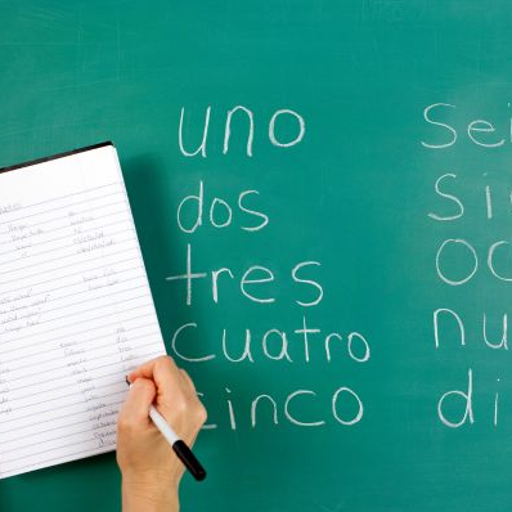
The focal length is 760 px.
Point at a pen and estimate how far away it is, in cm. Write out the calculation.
Position in the image: (176, 444)
Edge pixels: (125, 377), (203, 479)
Apparent size = √((203 − 125)² + (479 − 377)²) = 128 px
Real size ≈ 12.3 cm
Depth = focal length × real size ÷ apparent size = 760 × 12.3 ÷ 128 = 73.0 cm
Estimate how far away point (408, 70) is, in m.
0.92
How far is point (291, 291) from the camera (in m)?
0.91
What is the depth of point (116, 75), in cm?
92.3
